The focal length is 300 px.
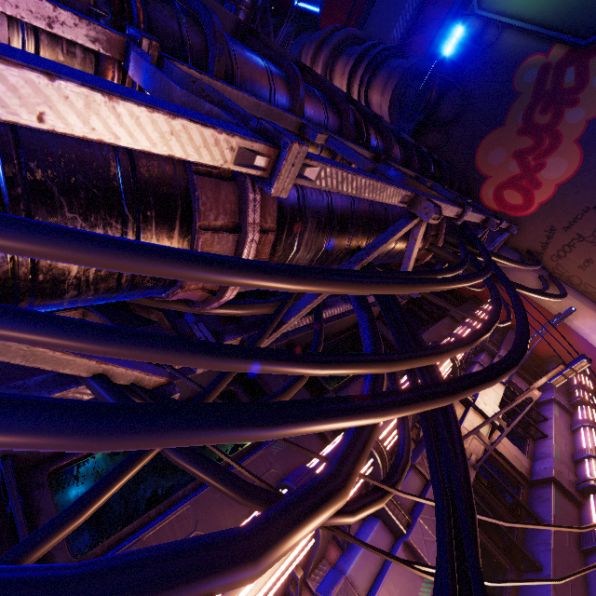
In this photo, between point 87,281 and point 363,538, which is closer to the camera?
point 87,281

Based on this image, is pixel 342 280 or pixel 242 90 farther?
pixel 242 90

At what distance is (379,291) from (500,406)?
35.5 feet

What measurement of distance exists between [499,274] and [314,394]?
4504 millimetres

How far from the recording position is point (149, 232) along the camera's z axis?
1850 mm

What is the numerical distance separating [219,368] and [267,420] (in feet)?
1.43

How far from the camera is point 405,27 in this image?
17.2m

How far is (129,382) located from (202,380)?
140 inches

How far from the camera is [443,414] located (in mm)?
2223

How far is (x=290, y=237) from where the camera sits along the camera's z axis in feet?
9.34

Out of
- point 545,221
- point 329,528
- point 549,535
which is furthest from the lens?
point 545,221

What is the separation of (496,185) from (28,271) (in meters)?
17.4

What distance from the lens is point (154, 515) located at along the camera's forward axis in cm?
399

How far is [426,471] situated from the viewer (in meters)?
6.16

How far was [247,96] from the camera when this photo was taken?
3.74 metres

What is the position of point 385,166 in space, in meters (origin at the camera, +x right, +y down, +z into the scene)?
(1.85, -2.80, 6.34)

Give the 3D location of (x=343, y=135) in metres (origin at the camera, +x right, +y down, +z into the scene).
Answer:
(0.89, -3.22, 5.90)

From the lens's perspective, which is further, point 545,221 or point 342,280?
point 545,221

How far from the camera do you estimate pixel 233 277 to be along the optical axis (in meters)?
1.36

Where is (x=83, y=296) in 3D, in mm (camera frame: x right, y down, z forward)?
(-1348, -9, 1872)

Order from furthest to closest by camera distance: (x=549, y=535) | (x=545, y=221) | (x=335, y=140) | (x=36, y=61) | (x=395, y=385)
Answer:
(x=545, y=221), (x=549, y=535), (x=335, y=140), (x=395, y=385), (x=36, y=61)

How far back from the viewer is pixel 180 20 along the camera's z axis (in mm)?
3465

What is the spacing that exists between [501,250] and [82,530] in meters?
15.6
